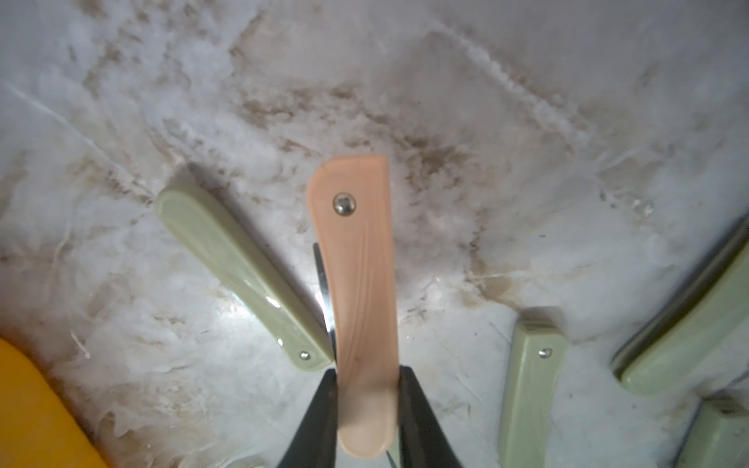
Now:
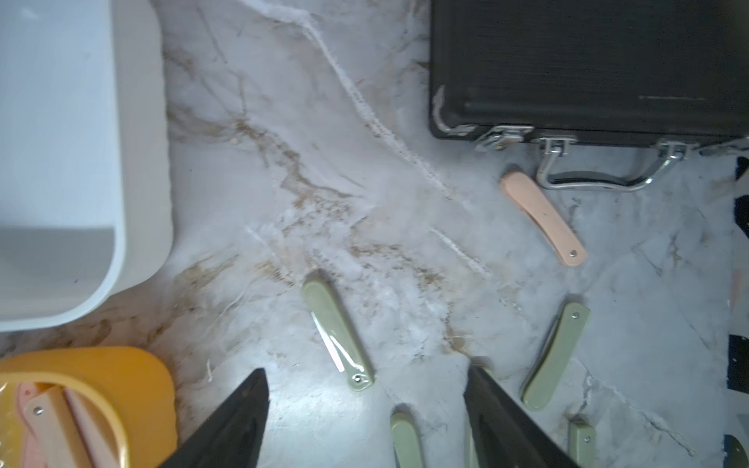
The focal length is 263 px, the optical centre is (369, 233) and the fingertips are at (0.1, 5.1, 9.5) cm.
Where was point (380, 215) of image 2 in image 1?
[295, 6]
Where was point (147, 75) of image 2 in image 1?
out of view
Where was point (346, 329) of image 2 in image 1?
[262, 279]
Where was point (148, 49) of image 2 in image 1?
out of view
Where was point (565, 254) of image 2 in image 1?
out of view
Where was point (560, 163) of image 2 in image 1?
out of view
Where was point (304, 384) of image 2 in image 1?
[227, 358]
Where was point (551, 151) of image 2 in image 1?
out of view
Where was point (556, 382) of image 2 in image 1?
[707, 350]
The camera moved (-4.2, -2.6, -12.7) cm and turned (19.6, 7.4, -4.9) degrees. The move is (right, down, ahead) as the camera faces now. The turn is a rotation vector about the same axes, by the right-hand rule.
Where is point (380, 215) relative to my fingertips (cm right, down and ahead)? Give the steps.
Same point in image 1: (295, 6)
Lens distortion: small
Without the rotation = (295, 6) rotated by (-19.6, -7.4, 4.9) degrees = (289, 121)
Disparity in y = 121 − 215 = -94 px
Pixels from centre = 121 − 233 = -112 px
Depth = (focal length × move down − pixels from centre × move ahead) / disparity = (263 × (-2.6) − (-112) × (-12.7)) / (-94) = (-683.8 − 1422.4) / (-94) = -2106.2 / (-94) = 22.4 cm
Right of the camera = (x − centre x) × depth / focal length = (380 − 369) × 22.4 / 263 = 0.9 cm
Down from the camera = (y − centre y) × depth / focal length = (215 − 233) × 22.4 / 263 = -1.5 cm
From the fingertips = (right, down, depth) − fingertips = (0.9, -1.5, 22.4) − (0.1, 5.1, 9.5) = (0.8, -6.6, 12.9) cm
Between the fingers? no
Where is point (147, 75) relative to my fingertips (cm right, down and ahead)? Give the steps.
Same point in image 1: out of view, so can't triangulate
Depth by eye ≈ 18.4 cm
Right of the camera ≈ -15.5 cm
Down from the camera ≈ -10.4 cm
From the fingertips = (right, down, depth) − fingertips = (-15.5, -10.4, 18.4) − (0.1, 5.1, 9.5) = (-15.6, -15.5, 8.9) cm
Between the fingers? no
